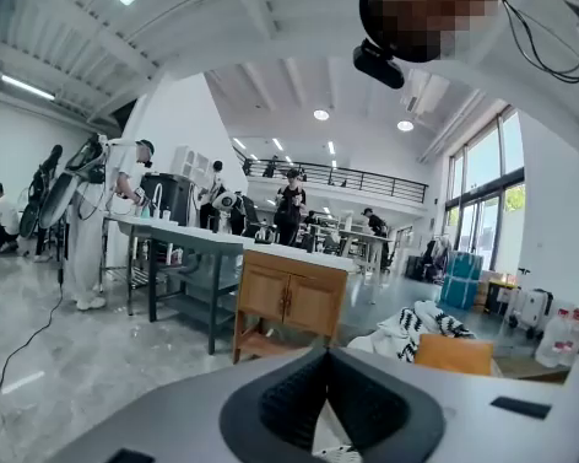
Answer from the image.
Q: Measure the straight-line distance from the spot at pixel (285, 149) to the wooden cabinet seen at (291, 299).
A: 6.87 metres
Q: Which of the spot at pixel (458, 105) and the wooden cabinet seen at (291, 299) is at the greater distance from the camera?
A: the spot at pixel (458, 105)
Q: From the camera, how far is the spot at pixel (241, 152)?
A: 7.43 metres
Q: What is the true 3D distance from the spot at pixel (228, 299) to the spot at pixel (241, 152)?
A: 7.17 metres
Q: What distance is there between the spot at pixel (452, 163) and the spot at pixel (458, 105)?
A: 2.00 metres
